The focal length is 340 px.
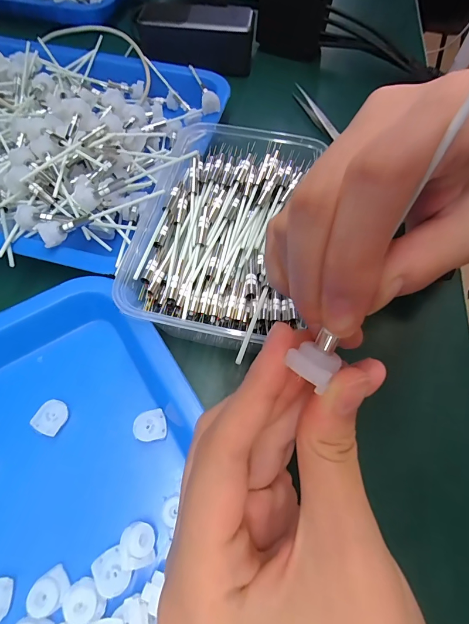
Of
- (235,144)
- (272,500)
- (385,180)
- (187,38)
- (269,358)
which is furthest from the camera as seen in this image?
(187,38)

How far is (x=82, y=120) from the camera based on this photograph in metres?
0.253

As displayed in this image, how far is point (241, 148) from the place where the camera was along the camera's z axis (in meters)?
0.255

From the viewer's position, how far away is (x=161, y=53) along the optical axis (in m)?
0.373

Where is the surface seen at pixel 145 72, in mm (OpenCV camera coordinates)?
(-94, -252, 332)

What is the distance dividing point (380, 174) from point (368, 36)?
41.8 centimetres

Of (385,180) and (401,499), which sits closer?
(385,180)

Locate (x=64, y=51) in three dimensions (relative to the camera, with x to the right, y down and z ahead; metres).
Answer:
(-0.188, -0.290, 0.349)

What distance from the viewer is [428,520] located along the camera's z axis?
204 millimetres

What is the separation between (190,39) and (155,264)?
1.040ft

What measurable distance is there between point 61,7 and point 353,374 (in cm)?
56.0

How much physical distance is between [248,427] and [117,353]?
0.496 feet

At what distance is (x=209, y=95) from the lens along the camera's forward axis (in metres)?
0.291

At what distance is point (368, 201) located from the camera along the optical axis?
0.079 metres

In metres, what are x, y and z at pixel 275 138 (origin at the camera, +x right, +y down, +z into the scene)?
(0.031, -0.133, 0.246)

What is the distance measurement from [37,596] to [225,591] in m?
0.135

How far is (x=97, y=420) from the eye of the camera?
0.720ft

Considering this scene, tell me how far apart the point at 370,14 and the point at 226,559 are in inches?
29.13

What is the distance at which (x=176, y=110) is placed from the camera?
344 mm

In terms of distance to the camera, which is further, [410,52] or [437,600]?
[410,52]

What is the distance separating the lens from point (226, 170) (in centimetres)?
24.8

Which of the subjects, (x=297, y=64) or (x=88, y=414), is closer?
(x=88, y=414)

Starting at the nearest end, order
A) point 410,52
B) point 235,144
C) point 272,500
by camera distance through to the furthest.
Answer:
point 272,500 → point 235,144 → point 410,52
